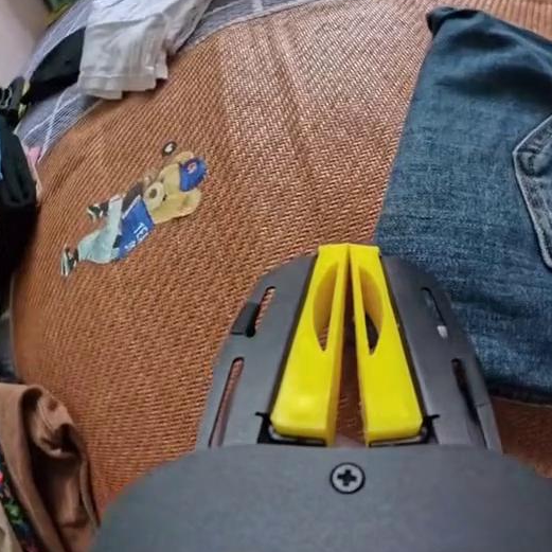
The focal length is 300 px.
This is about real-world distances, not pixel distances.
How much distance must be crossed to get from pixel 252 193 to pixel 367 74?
0.762ft

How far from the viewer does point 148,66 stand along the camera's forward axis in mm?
455

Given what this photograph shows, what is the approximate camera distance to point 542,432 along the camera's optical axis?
0.181 meters

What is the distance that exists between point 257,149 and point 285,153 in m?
0.038

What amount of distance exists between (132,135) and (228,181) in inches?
10.06

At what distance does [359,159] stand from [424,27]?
0.301 m

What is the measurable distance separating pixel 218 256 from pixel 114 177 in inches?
10.70

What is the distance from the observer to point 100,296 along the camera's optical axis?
15.03 inches

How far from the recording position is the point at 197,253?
0.347 metres

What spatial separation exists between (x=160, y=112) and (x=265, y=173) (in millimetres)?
268

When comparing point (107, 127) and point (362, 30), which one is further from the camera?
point (107, 127)

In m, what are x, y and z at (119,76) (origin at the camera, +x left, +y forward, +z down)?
(0.341, 0.487, -0.378)

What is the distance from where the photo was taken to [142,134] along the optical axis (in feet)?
1.498

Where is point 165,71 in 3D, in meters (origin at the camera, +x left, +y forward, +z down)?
(0.229, 0.471, -0.368)

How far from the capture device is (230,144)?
371 millimetres

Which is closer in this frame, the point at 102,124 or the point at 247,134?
the point at 247,134

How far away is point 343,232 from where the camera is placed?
0.294m

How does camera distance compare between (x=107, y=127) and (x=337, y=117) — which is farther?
(x=107, y=127)

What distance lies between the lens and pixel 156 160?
0.424 meters

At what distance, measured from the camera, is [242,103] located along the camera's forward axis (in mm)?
388

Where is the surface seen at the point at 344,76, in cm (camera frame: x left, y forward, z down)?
(-8.3, 34.9, -27.6)
